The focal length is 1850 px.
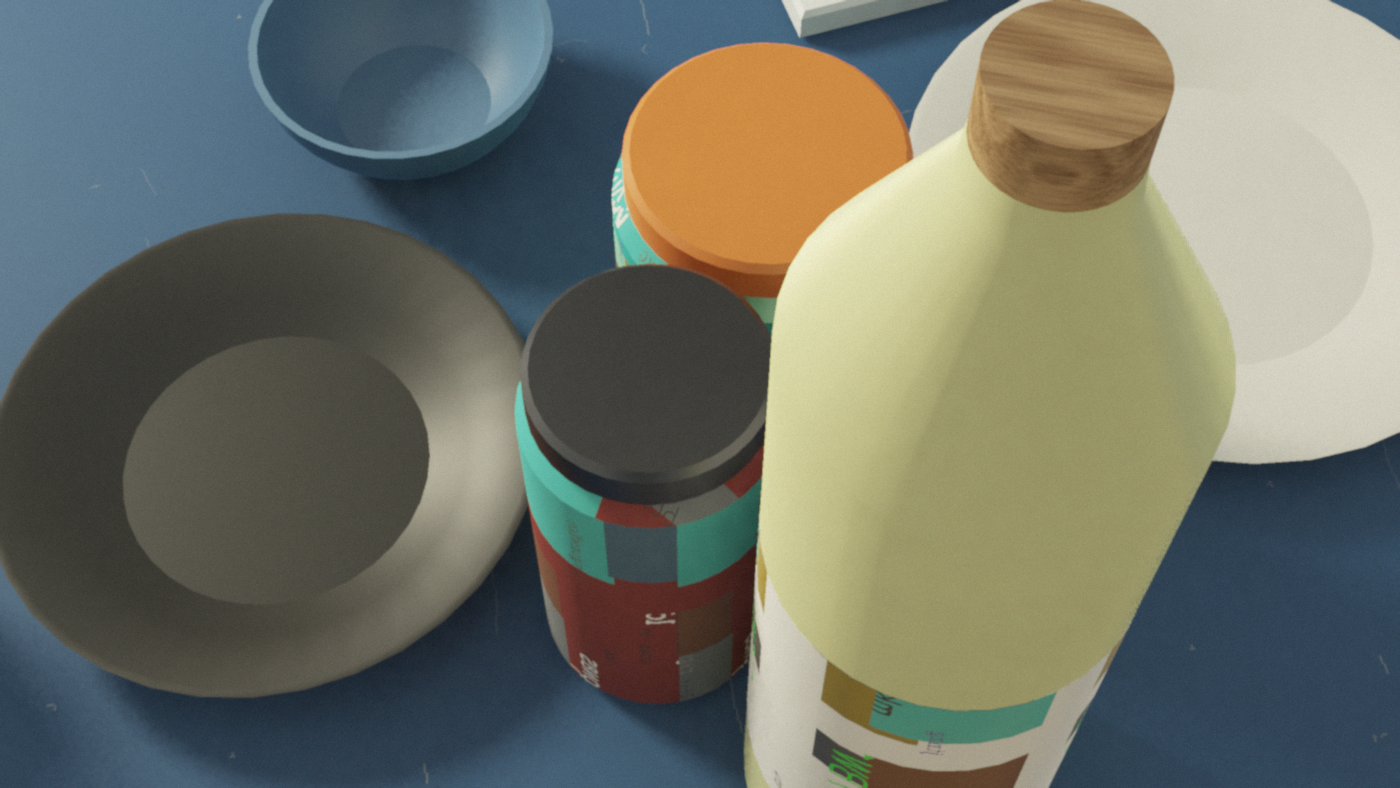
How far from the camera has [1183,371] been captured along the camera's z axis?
32.5 cm

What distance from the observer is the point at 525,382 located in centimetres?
45.3

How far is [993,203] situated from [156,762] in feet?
1.176

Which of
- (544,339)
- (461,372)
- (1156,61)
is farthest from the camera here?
(461,372)

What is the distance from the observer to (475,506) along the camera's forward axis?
22.82 inches

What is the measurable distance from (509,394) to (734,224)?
0.134 meters

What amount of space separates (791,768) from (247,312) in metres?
0.261

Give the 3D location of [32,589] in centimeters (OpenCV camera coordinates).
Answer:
(-20.1, 5.9, 55.7)

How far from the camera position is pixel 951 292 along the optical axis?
1.016ft

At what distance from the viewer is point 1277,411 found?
0.600m

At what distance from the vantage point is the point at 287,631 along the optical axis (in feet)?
1.846

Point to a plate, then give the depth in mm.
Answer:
(261, 455), 600 mm

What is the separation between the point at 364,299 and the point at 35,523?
12.7cm

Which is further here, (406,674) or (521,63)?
(521,63)

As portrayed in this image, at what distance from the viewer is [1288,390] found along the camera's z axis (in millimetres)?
607

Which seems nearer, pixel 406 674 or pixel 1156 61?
pixel 1156 61

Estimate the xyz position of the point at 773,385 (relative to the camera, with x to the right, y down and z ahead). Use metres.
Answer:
(0.014, -0.002, 0.356)

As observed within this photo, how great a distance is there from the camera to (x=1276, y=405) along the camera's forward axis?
0.602m

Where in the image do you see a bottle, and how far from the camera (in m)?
(982, 428), 0.318 m
